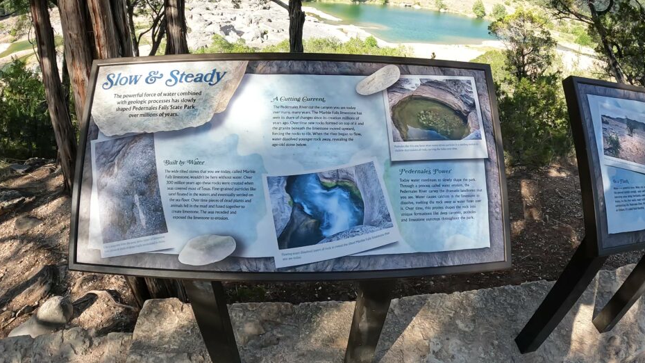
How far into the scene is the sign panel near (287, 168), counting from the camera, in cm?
Along the camera's viewing axis, the sign panel near (287, 168) is 103.1 centimeters out.
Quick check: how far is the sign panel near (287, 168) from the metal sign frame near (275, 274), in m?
The direct distance between the sign panel near (287, 168) and the metal sign frame near (275, 274) works out to 0.224 meters.
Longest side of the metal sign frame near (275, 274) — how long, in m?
Tip to tip, the metal sign frame near (275, 274) measures about 0.939 meters.
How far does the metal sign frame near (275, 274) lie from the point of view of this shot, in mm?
The metal sign frame near (275, 274) appears at a camera distance of 1005 millimeters.
